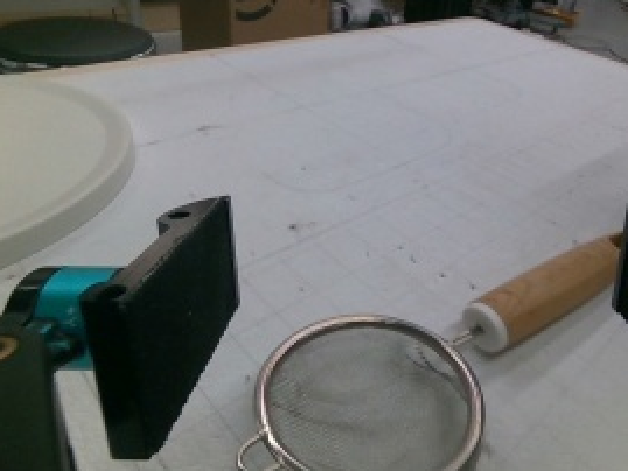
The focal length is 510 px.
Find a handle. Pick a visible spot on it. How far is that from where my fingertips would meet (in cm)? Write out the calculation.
Where the fingertips would meet: pixel (421, 236), depth ≈ 11.4 cm
Handle: pixel (507, 315), depth ≈ 19.2 cm
Forward = object depth - fingertip depth = 19.2 - 11.4 = 7.8 cm
Right of the fingertips ≈ 3.9 cm
Down from the fingertips ≈ 3.5 cm
Total distance = √(forward² + right² + down²) = √(7.8² + 3.9² + 3.5²) = 9.4 cm
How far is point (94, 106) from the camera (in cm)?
31.2
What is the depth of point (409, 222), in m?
0.264
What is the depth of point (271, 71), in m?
0.428
